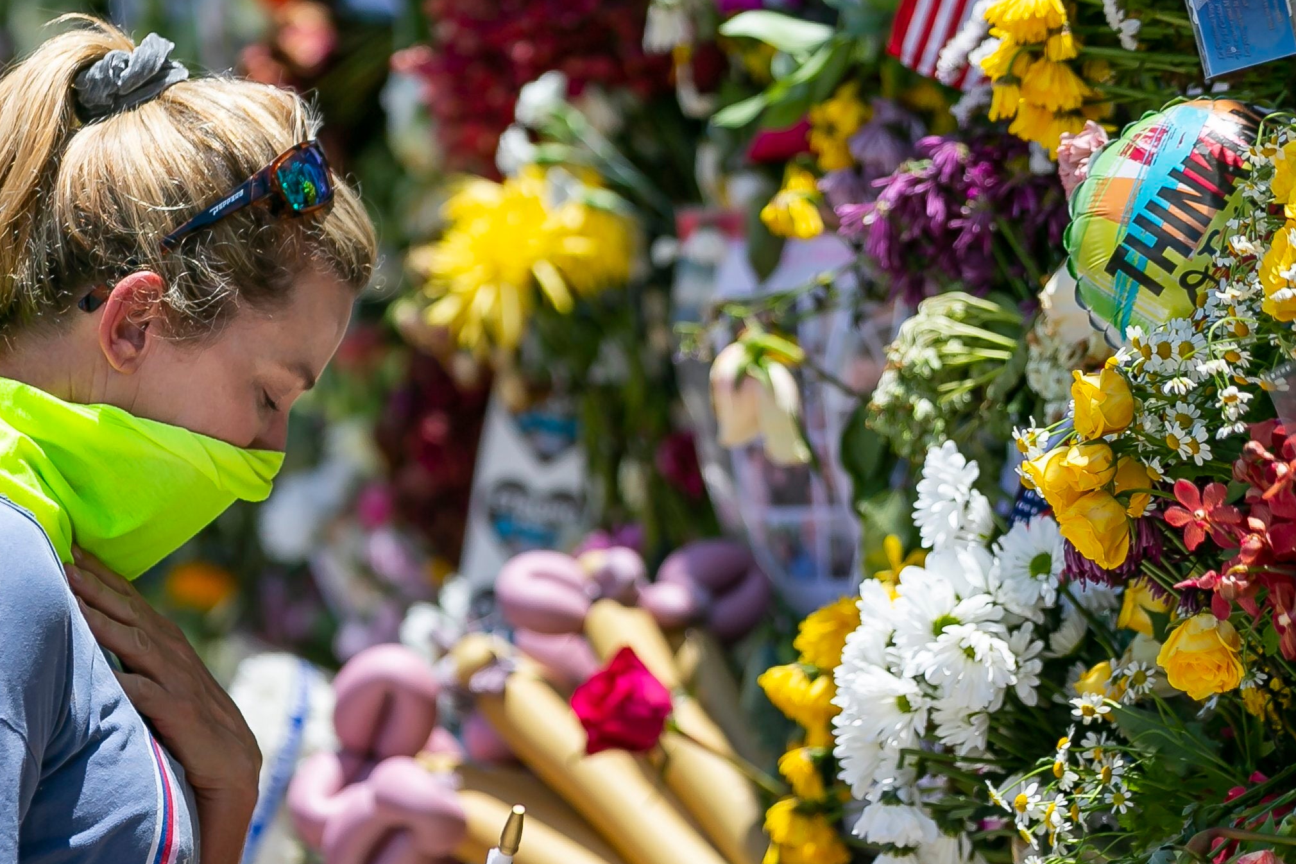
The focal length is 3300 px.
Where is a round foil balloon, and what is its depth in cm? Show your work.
Pixel: (1156, 213)
Opposite edges: (1101, 322), (1211, 101)
Apparent size = √((1211 - 1101)² + (322 - 101)²) = 247 px
Physical size ≈ 13.4 cm
Distance = focal length · physical size / apparent size = 3300 · 13.4 / 247 = 179.0 cm
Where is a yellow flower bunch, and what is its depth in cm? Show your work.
Pixel: (520, 255)
Opposite edges: (424, 297), (614, 211)
Apparent size = √((614 - 424)² + (297 - 211)²) = 209 px
Physical size ≈ 16.6 cm
Distance = focal length · physical size / apparent size = 3300 · 16.6 / 209 = 262.1 cm
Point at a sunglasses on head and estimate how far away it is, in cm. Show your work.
Pixel: (264, 186)
Opposite edges: (78, 297), (324, 162)
Apparent size = √((324 - 78)² + (297 - 162)²) = 281 px
Physical size ≈ 15.1 cm
Distance = focal length · physical size / apparent size = 3300 · 15.1 / 281 = 177.3 cm
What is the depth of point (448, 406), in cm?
287.7
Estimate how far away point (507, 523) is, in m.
2.74
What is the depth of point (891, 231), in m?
2.12
